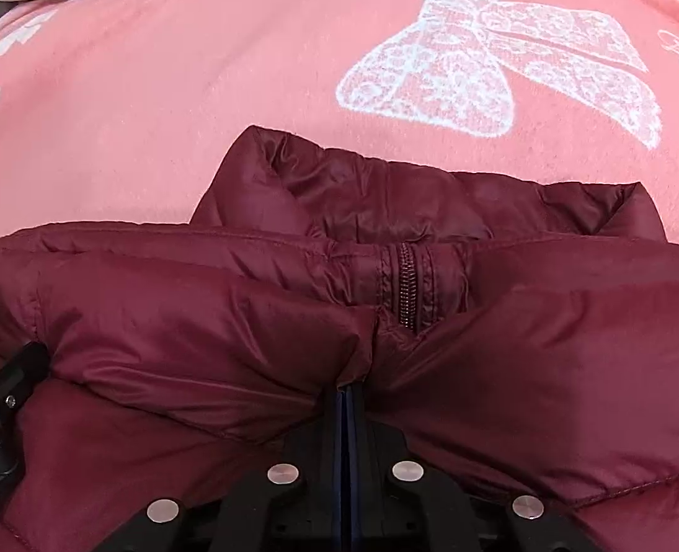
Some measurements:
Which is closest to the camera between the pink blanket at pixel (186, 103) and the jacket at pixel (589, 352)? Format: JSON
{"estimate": "jacket"}
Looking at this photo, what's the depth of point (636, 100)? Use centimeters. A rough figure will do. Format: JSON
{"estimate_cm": 19}
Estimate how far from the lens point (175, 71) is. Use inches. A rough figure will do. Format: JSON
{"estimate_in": 11}
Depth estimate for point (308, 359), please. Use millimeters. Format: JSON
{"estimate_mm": 110}
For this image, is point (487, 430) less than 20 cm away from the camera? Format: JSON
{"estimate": true}
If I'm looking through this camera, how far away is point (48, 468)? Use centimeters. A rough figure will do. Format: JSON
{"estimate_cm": 8}
